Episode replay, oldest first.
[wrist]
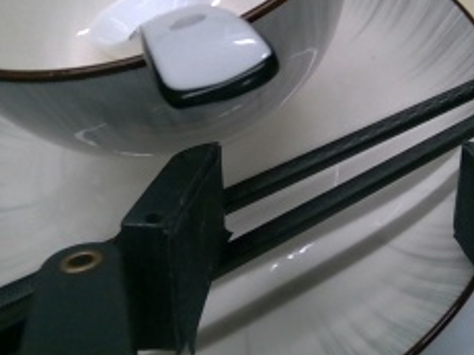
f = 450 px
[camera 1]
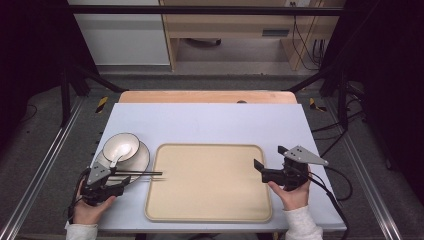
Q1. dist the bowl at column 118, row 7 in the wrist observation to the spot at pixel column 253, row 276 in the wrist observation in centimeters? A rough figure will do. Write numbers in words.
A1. ten centimetres

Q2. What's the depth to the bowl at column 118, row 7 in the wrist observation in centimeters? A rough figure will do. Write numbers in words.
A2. sixteen centimetres

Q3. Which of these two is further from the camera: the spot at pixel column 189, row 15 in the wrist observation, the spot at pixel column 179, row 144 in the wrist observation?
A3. the spot at pixel column 179, row 144 in the wrist observation

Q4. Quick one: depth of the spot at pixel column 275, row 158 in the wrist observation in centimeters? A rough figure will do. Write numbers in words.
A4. fifteen centimetres

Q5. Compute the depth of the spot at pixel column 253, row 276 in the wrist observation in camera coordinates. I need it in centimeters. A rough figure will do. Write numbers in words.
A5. thirteen centimetres

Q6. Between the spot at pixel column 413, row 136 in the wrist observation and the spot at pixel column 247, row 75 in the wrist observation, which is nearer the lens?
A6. the spot at pixel column 247, row 75 in the wrist observation

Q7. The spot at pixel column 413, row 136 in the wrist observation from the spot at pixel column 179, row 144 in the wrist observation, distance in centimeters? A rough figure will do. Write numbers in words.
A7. eight centimetres

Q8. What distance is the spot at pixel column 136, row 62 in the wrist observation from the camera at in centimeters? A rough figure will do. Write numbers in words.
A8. eight centimetres

